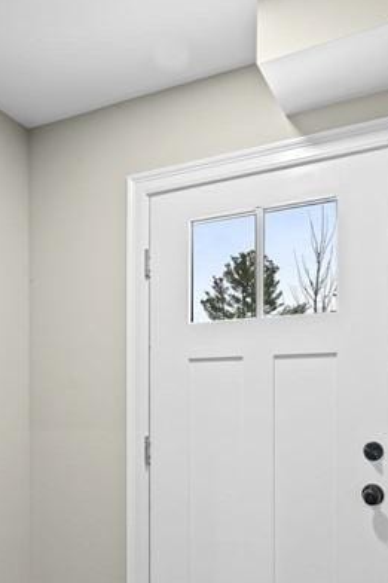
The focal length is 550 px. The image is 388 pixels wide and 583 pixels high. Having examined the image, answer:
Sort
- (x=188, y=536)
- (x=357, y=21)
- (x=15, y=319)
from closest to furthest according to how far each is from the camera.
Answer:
(x=357, y=21), (x=188, y=536), (x=15, y=319)

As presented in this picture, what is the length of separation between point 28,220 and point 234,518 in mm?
1585

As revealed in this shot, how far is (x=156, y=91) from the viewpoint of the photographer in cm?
236

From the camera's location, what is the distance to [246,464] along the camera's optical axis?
6.29 ft

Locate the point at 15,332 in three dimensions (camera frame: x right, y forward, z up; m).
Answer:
(-0.78, 2.43, -0.19)

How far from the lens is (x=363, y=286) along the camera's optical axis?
1.84 meters

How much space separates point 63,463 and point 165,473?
0.52 metres

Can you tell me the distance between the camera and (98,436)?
87.8 inches

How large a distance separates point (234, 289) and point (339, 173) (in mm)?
531

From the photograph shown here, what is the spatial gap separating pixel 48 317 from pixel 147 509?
95 centimetres

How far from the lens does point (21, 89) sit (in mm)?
2371

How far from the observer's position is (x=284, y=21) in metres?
1.77

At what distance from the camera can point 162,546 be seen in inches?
79.2

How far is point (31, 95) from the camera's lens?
94.9 inches

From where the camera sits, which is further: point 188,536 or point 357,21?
point 188,536

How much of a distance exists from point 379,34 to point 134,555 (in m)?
1.92

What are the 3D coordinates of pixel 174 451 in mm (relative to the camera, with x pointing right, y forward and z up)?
(-75, 2058, -621)

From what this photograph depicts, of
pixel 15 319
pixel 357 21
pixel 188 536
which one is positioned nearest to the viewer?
pixel 357 21

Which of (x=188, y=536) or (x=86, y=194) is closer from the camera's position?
(x=188, y=536)

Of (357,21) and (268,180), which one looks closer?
(357,21)

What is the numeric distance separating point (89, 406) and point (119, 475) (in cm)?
32

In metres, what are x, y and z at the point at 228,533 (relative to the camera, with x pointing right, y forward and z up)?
(0.13, 1.91, -0.89)

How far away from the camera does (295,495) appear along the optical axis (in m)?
1.82
